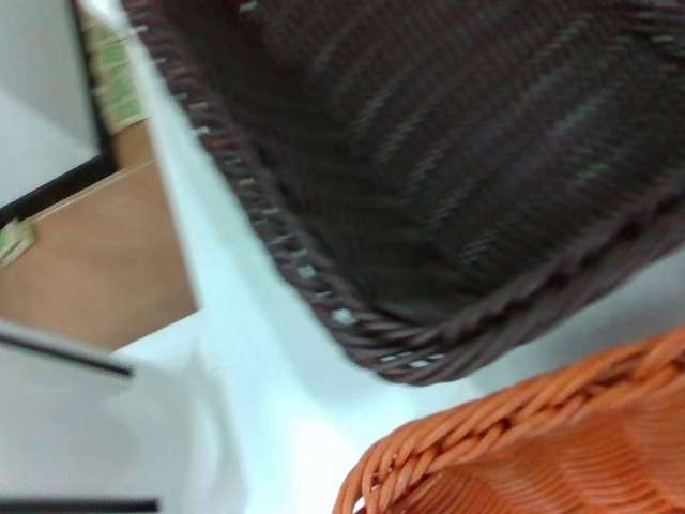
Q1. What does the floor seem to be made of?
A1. The floor seems to be made of wood or a wood-look material.

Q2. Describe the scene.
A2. Two baskets, one dark and one orange, sit close together on a white surface. A brown floor and blurry white furniture with black edges are visible to the left.

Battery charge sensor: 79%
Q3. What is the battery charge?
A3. The battery charge is 79%.

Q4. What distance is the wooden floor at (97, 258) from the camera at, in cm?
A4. The wooden floor at (97, 258) sits about 107.7 cm away.

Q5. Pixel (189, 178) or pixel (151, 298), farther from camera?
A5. Probably pixel (151, 298).

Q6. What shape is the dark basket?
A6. Rectangular with rounded corners

